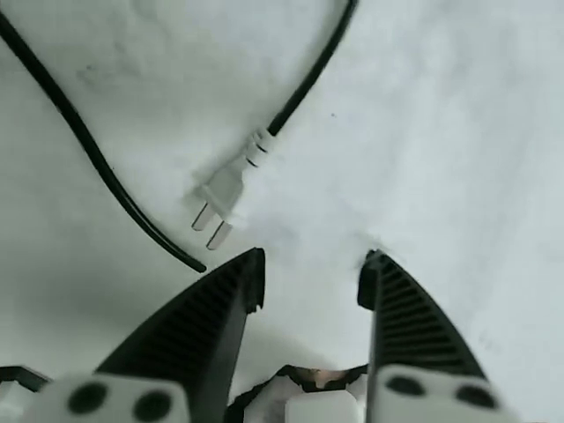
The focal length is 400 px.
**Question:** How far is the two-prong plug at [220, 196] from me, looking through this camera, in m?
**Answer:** 0.171

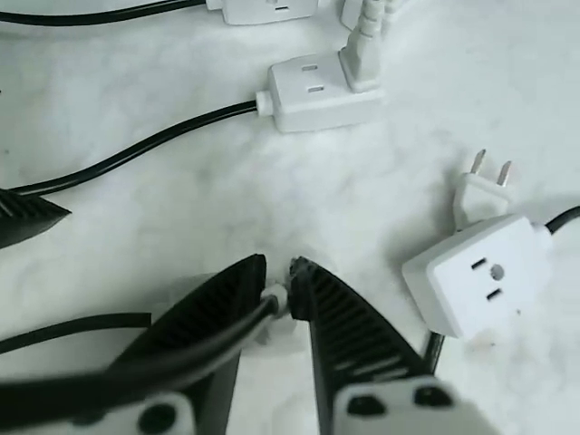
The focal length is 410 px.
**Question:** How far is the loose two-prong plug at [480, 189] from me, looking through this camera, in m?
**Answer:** 0.176

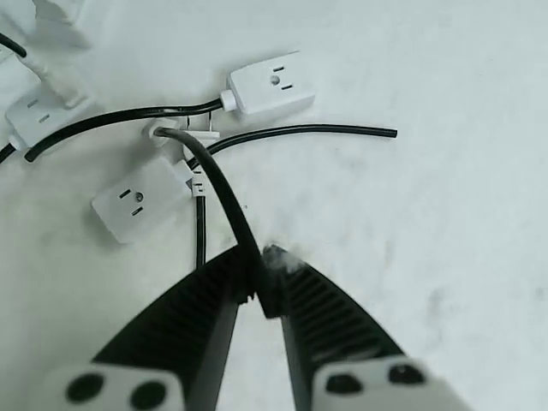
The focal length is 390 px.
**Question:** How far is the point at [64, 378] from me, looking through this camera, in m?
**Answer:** 0.073

